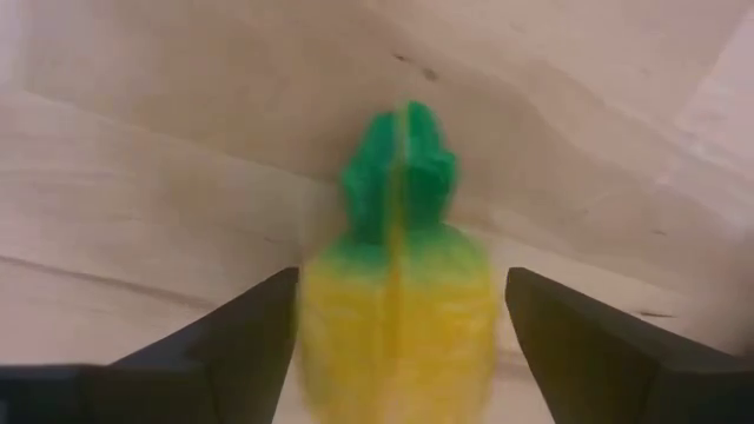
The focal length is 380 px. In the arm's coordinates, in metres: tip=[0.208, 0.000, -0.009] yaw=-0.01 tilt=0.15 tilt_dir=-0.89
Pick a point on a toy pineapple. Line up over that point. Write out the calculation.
Toy pineapple: pixel (398, 293)
Going straight down, the gripper lands at: (410, 278)
Gap right in the picture ≈ -0.007 m
Gap up in the picture ≈ 0.012 m (measured in the arm's xy plane; from this camera angle, the point appears below the landing spot)
Picture right, in the arm's axes = (cos(yaw), sin(yaw)) = (cos(-0.01), sin(-0.01)) = (1.000, -0.010)
Picture up, in the arm's axes = (-sin(yaw), cos(yaw)) = (0.010, 1.000)
Move = gap right * picture right + gap up * picture up = -0.007 * (1.000, -0.010) + 0.012 * (0.010, 1.000) = (-0.007, 0.012) m
Target = tip + move = (0.208, 0.000) + (-0.007, 0.012) = (0.201, 0.012) m
Distance to move = sqrt((-0.007)^2 + 0.012^2) = 0.014 m
Lined up before the move (within 0.02 m)? 0.014 < 0.02, so yes
